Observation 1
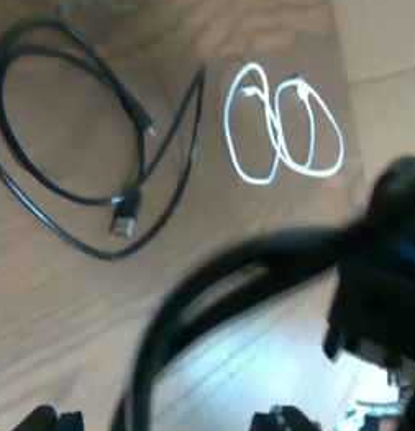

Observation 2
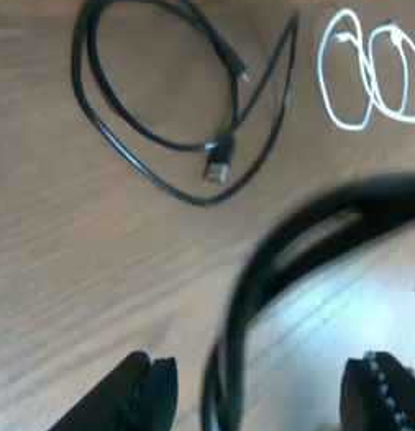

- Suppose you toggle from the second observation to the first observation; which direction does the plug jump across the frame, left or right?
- left
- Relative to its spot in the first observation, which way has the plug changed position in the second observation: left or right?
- right
